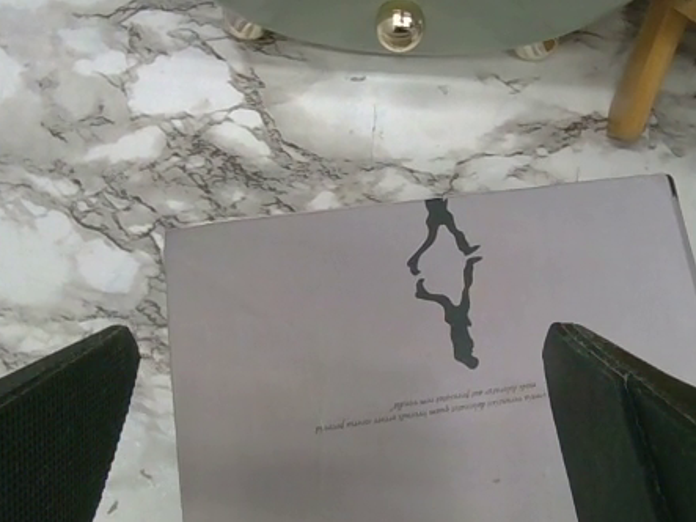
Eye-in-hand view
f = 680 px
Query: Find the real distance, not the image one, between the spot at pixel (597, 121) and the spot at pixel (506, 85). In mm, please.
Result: ~53 mm
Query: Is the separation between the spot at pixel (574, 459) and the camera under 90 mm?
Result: no
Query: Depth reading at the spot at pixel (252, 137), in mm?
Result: ~354 mm
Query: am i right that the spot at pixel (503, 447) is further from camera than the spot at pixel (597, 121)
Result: no
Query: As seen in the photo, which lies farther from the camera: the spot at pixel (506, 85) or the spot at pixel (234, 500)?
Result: the spot at pixel (506, 85)
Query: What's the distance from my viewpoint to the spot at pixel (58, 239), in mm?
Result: ~339 mm
